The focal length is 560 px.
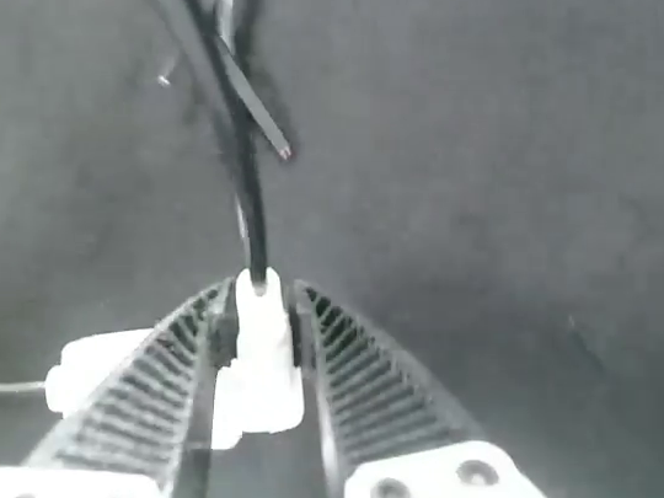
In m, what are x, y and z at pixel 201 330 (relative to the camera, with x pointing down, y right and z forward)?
(0.016, -0.026, 0.112)

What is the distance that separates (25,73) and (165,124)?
52mm

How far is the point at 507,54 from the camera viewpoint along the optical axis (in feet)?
0.55

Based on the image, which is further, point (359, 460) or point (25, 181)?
point (25, 181)

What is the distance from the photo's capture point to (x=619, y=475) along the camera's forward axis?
161 millimetres

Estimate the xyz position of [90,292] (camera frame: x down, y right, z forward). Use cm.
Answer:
(1.4, -7.6, 17.4)

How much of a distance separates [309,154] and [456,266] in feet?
0.18

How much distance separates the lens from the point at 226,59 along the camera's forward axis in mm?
172

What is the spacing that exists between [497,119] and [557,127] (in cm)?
1.7

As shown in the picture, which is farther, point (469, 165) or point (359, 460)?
point (469, 165)

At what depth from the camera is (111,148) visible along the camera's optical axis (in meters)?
0.17

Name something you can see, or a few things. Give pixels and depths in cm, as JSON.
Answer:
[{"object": "white plug", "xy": [256, 362], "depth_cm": 12.3}]

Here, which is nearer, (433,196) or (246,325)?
(246,325)

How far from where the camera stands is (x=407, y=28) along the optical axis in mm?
170

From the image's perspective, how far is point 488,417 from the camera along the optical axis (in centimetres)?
16.4

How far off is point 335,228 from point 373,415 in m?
0.09

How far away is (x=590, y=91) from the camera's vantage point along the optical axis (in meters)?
0.17

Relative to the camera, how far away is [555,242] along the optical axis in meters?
0.16
